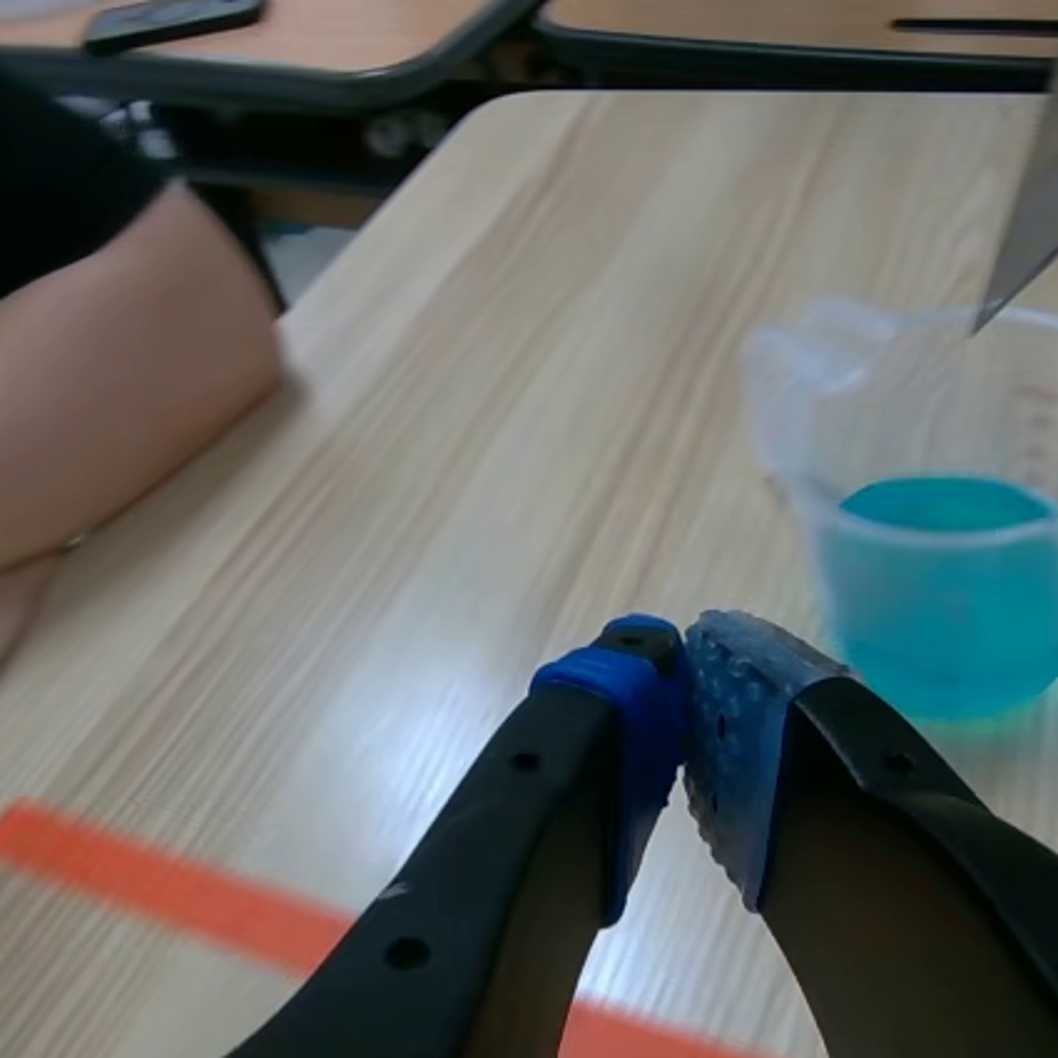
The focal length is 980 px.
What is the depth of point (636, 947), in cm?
26.3
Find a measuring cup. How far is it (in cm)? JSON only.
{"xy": [954, 471], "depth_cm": 29.8}
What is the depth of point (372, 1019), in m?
0.06
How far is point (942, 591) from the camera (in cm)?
24.5
